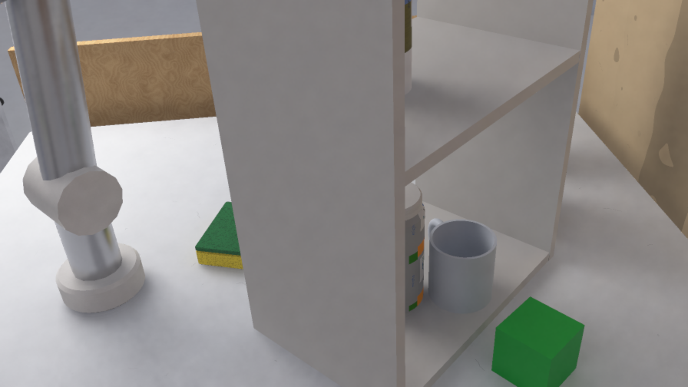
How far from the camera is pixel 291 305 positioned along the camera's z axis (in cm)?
65.4

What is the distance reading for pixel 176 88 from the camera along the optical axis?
1.219 metres

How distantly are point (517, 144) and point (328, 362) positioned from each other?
0.334 m

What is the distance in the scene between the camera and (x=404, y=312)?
1.809 ft

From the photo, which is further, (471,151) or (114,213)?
(471,151)

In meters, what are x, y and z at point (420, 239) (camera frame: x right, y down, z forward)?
(0.080, 0.049, 0.679)

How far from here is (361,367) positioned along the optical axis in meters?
0.616

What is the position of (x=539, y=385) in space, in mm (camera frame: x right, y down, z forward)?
(187, 184, 622)

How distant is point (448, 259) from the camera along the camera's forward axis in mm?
685

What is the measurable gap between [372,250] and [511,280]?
29.8 cm

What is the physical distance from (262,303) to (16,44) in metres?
0.356

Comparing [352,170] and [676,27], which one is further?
[676,27]

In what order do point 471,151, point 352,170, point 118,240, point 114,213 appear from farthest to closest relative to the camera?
1. point 118,240
2. point 471,151
3. point 114,213
4. point 352,170

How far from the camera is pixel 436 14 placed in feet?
2.481

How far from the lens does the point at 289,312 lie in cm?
66.2

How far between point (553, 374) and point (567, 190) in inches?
15.27

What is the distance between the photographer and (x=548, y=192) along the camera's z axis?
2.498 ft

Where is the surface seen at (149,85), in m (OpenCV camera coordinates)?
(-0.363, -0.201, 1.212)

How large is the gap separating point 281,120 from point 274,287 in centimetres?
20.4

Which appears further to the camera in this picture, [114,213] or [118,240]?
[118,240]

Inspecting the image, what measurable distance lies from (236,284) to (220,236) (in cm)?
7.2

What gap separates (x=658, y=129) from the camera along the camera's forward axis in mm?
984

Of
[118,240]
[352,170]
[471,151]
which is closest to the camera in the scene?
[352,170]
